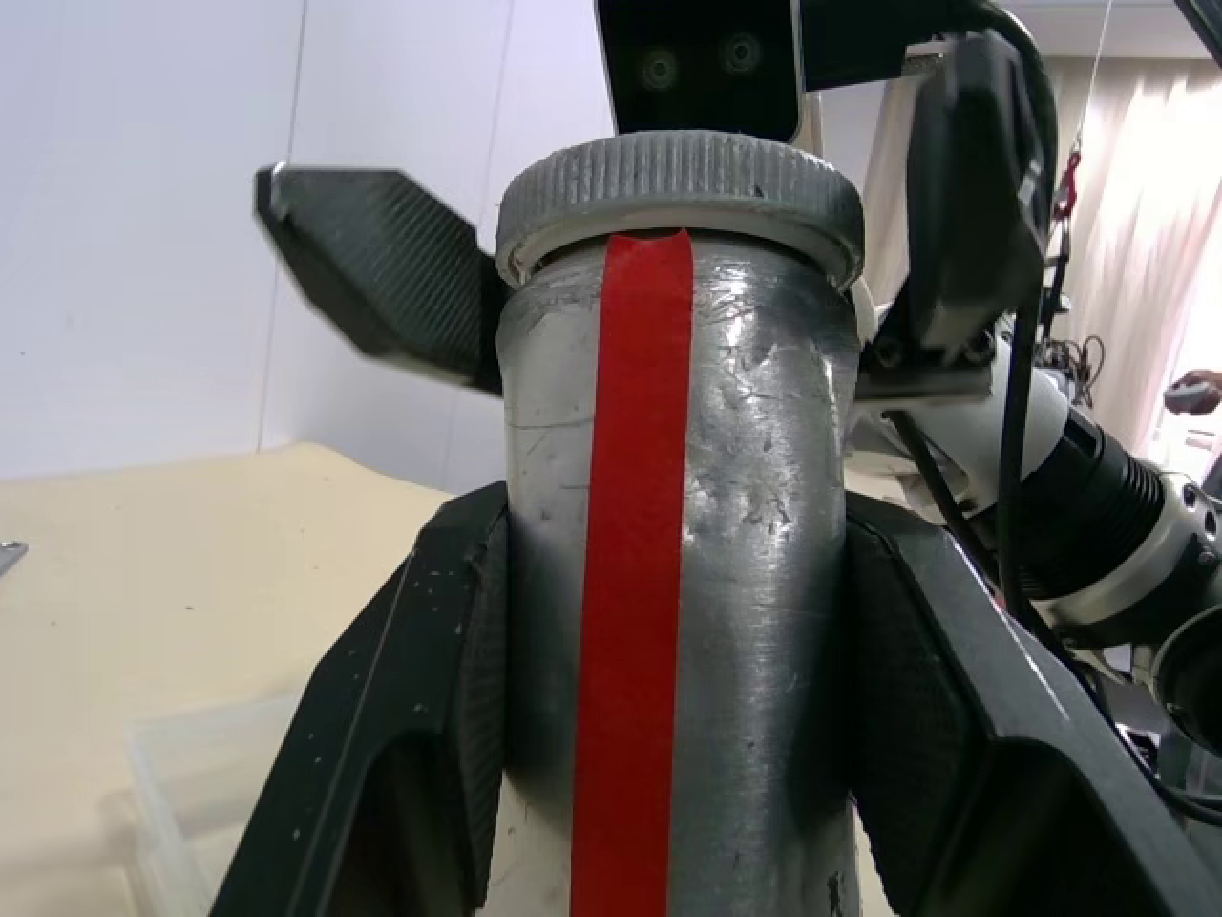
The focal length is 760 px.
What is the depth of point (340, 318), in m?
0.093
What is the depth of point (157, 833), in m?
0.249
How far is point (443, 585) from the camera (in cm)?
7.2
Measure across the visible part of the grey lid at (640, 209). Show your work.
True size ≈ 4.4 cm
Edge pixels: (501, 208), (860, 213)
Apparent size = √((860 − 501)² + (213 − 208)²) = 359 px
